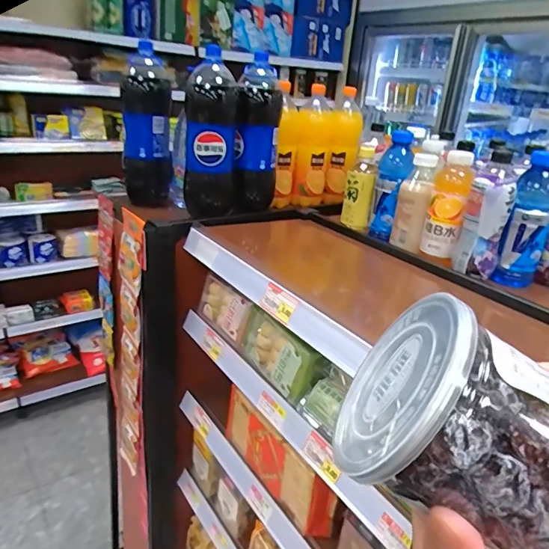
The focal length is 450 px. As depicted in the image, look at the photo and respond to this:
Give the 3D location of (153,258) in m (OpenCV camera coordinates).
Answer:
(-0.236, -0.031, 0.885)

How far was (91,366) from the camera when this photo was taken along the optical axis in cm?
232.0

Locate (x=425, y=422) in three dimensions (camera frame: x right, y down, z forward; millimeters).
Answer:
(51, 50, 152)

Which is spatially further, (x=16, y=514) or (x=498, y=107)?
(x=498, y=107)

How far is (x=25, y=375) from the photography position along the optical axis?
215.3 centimetres

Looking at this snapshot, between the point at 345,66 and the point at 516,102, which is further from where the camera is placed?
the point at 345,66

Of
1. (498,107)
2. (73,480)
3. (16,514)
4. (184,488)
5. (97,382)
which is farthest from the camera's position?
(97,382)

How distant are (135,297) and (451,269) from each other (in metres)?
0.576

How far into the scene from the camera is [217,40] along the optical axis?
2.208m

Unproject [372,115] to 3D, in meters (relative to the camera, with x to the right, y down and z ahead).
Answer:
(0.243, -0.396, 1.128)

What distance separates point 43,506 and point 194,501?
104.4cm

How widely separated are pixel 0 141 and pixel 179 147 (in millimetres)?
779

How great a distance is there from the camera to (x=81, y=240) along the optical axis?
197.1 cm

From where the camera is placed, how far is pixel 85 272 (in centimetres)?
207.9

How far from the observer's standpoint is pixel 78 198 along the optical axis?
6.238 ft

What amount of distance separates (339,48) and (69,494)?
2.578 metres

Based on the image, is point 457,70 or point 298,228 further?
point 457,70

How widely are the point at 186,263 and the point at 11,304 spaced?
4.601 feet

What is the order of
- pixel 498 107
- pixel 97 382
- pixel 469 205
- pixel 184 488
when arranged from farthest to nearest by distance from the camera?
pixel 97 382
pixel 498 107
pixel 184 488
pixel 469 205

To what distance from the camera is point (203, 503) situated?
1023 mm

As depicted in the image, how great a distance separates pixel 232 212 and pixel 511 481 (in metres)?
0.871

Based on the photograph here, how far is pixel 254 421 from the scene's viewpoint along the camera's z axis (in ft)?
2.558

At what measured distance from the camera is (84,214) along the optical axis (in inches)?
77.72
